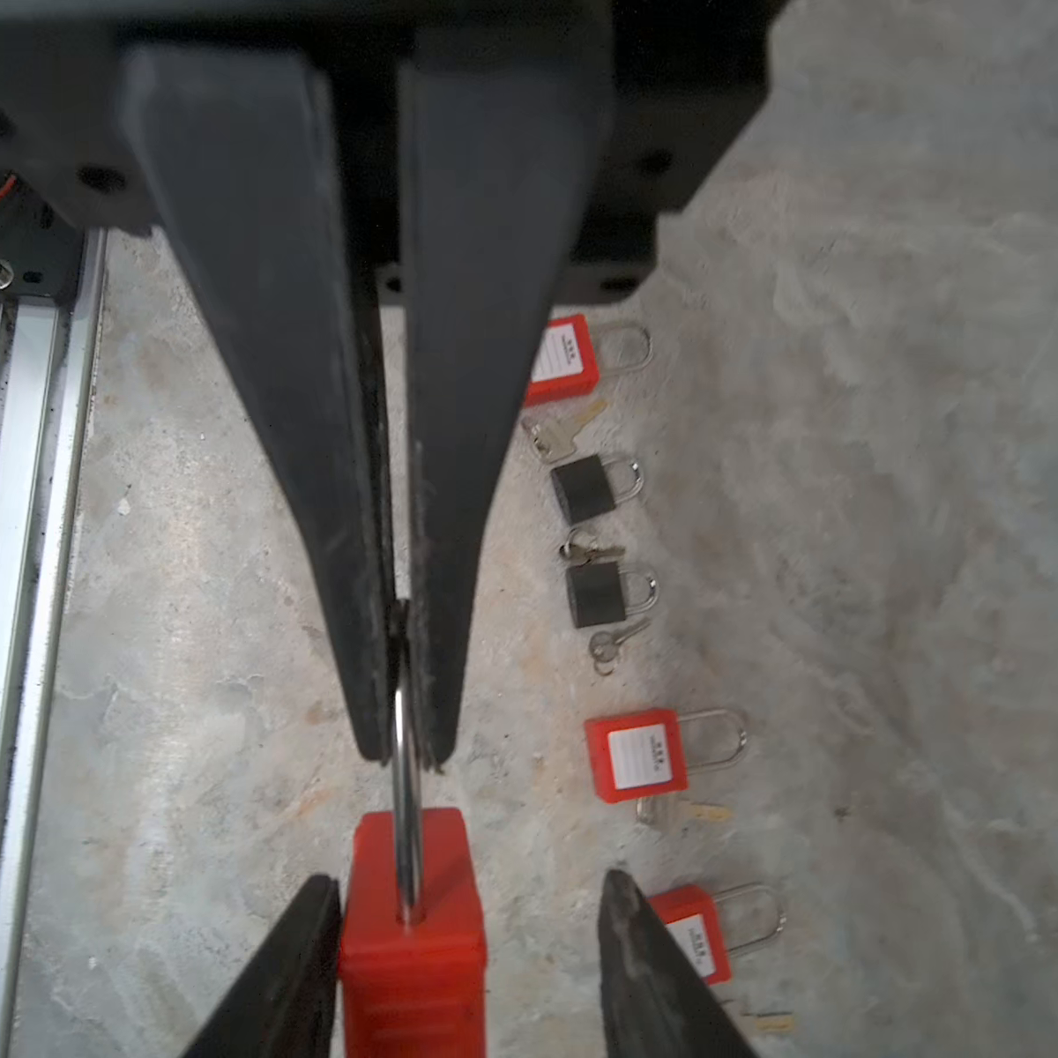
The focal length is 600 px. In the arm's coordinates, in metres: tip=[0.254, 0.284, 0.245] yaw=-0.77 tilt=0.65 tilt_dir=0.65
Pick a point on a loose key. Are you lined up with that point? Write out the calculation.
Loose key: pixel (681, 812)
Where the gripper would land, going straight down: (447, 908)
Gap right in the image ≈ 0.154 m
Gap up in the image ≈ -0.036 m, after correcting for the viewing angle (in raw pixels, the point is above the landing spot)
Image right, in the arm's axes = (cos(yaw), sin(yaw)) = (cos(-0.77), sin(-0.77)) = (0.718, -0.696)
Image up, in the arm's axes = (-sin(yaw), cos(yaw)) = (0.696, 0.718)
Move = gap right × image right + gap up × image up = 0.154 × (0.718, -0.696) + (-0.036) × (0.696, 0.718) = (0.086, -0.133) m
Goal = tip + move = (0.254, 0.284) + (0.086, -0.133) = (0.340, 0.151) m
Length of the move = √(0.086² + (-0.133)²) = 0.158 m
Lined up (within 0.02 m)? 0.158 ≥ 0.02, so no
